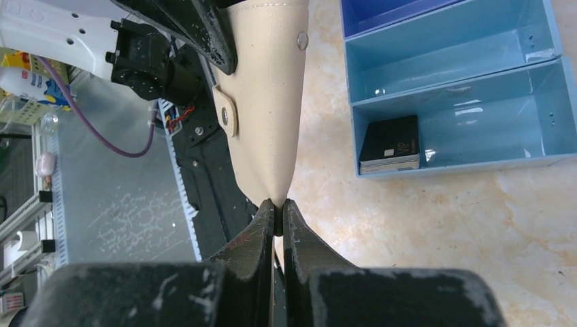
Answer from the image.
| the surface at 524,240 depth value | 27 centimeters |
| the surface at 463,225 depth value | 29 centimeters |
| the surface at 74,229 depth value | 62 centimeters |
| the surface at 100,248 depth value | 56 centimeters |
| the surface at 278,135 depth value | 13 centimeters |
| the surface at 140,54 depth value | 39 centimeters |
